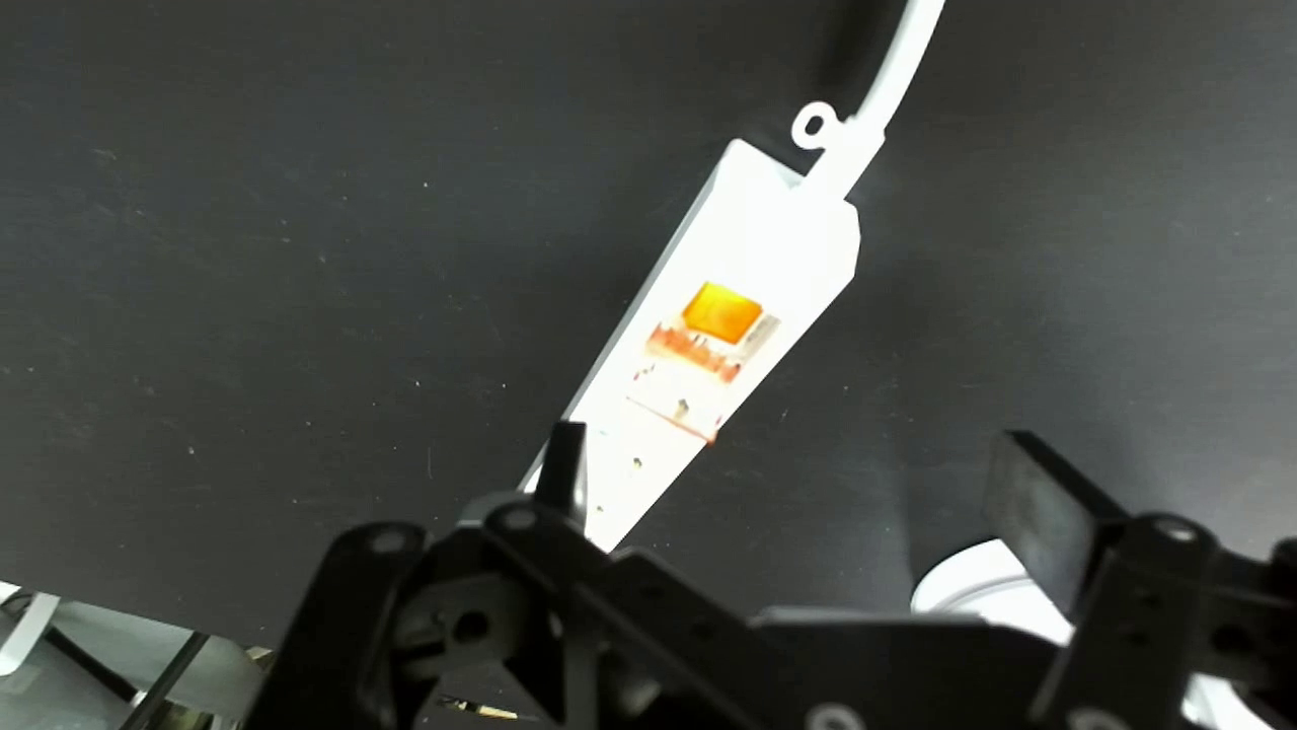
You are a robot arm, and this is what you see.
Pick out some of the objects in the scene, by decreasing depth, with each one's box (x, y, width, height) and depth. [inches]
white round object: [911, 539, 362, 191]; 13.0 in
white power strip: [562, 0, 380, 551]; 9.3 in

